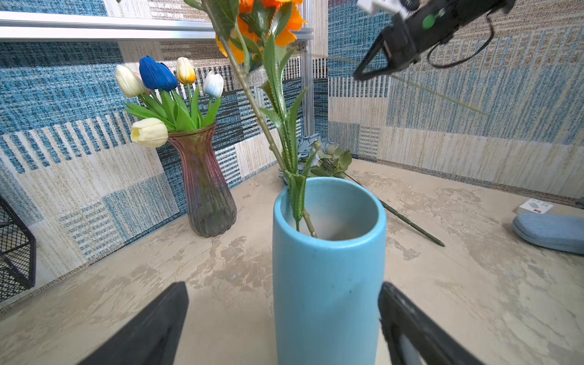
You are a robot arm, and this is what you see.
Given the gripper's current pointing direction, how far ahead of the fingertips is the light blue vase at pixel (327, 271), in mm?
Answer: Roughly 13 mm.
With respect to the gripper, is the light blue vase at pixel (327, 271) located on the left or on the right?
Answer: Right.
